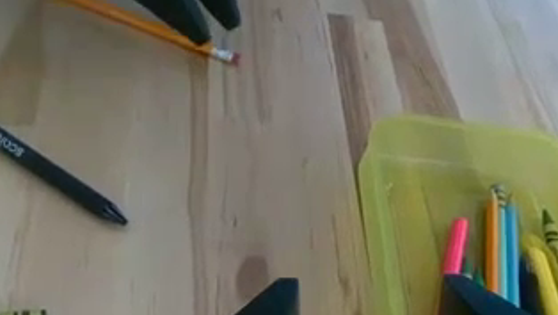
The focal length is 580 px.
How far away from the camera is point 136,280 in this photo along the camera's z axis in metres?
0.28

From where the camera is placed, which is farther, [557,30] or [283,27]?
[557,30]

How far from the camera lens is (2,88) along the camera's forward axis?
33.6cm

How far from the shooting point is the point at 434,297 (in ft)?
1.03

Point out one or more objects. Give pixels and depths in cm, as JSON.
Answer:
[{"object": "black pen", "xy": [11, 146], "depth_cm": 30.7}]

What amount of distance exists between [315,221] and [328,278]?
35mm

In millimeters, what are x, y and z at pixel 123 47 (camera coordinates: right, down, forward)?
(-97, -68, 374)

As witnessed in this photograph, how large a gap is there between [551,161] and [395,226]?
0.11 m

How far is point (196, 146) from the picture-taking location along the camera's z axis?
340mm

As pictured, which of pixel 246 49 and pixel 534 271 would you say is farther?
pixel 246 49

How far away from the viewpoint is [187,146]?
13.34 inches

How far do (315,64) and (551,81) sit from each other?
0.20 meters

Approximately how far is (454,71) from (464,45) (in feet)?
0.12

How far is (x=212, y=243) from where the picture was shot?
0.30 meters

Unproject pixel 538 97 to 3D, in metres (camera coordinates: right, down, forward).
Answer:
(0.202, -0.047, 0.441)

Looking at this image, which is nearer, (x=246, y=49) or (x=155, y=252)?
(x=155, y=252)

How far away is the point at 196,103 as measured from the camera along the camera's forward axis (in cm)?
35.9

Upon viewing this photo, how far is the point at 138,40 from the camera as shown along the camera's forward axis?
381mm
